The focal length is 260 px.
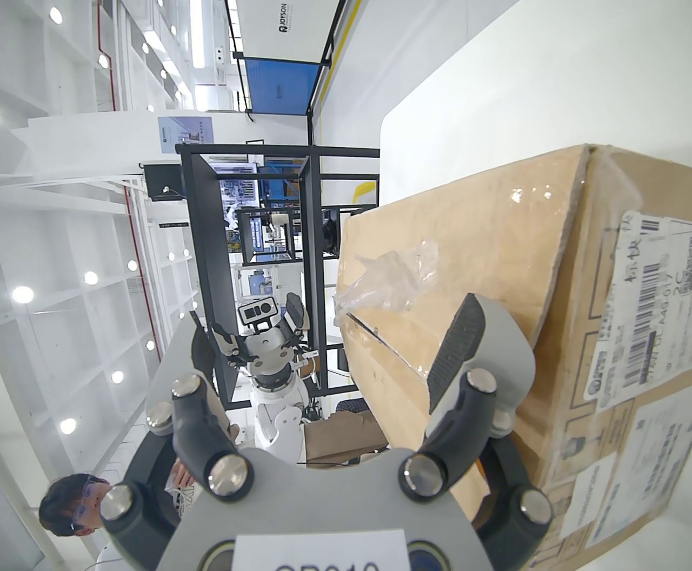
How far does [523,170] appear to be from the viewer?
0.099m

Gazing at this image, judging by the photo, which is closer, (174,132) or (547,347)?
(547,347)

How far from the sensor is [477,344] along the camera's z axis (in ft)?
0.261

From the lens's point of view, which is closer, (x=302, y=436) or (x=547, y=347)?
(x=547, y=347)

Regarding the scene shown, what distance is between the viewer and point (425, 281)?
163 mm

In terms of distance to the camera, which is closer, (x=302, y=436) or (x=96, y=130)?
(x=302, y=436)

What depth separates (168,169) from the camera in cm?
284.7

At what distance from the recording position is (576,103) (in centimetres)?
20.7

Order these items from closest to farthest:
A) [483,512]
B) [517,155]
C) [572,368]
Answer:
[483,512] → [572,368] → [517,155]

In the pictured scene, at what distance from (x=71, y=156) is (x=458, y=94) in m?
3.990

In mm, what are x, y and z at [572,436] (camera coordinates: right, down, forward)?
(99, 66, 104)

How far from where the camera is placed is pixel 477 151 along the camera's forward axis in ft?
1.078

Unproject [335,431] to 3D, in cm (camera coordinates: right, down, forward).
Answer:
(-1.7, 51.7, 89.8)

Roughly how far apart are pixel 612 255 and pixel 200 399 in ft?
0.474

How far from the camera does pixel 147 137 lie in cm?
269.4

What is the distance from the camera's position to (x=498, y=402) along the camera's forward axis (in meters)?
0.076

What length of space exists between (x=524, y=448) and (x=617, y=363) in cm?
5.4

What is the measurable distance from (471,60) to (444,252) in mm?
337

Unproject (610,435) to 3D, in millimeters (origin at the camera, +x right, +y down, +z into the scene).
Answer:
(127, 71, 112)

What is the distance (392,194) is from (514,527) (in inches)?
23.31

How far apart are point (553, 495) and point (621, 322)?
84mm

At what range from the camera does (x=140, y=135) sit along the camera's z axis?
2.679 meters

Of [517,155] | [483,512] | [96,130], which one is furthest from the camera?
[96,130]
